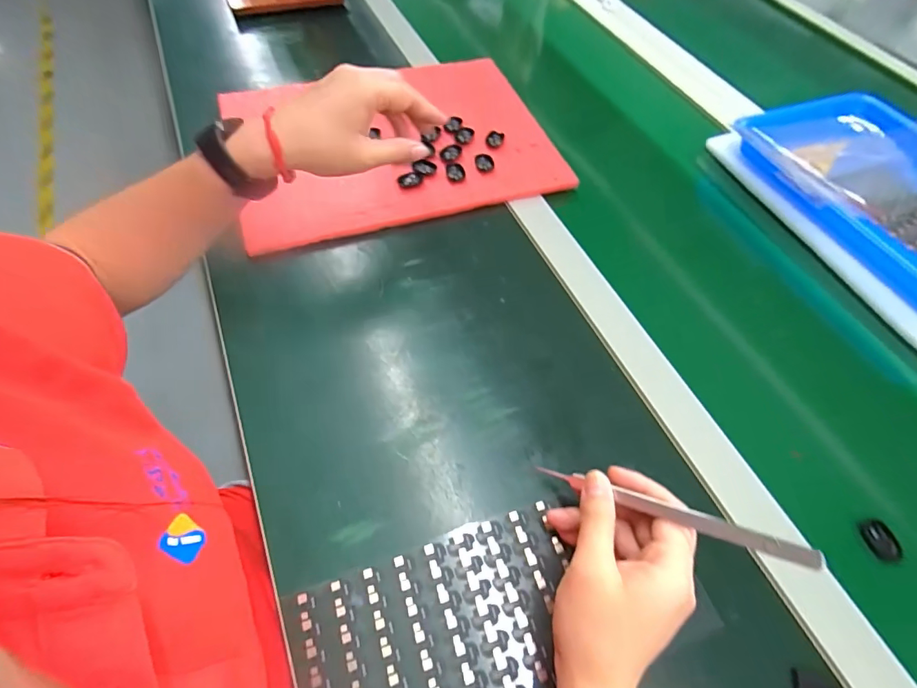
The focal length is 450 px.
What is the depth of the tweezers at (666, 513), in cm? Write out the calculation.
Edges: (538, 470), (824, 562)
Physical span across the view ≈ 17.7 cm
Span in the image = √((824 - 538)² + (562 - 470)²) = 300 px
Distance = focal length × physical span / span in the image = 450 × 17.7 / 300 = 26.6 cm
